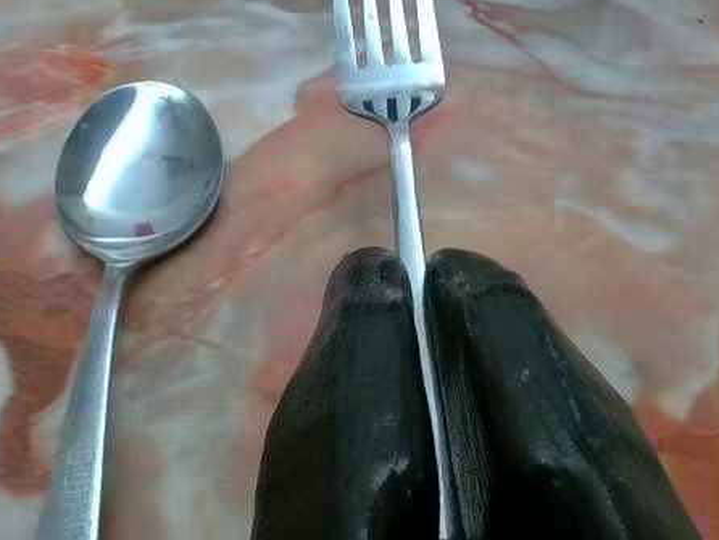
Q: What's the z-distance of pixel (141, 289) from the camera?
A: 14.6 cm
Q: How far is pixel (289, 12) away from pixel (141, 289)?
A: 17.0 cm
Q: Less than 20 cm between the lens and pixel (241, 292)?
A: yes
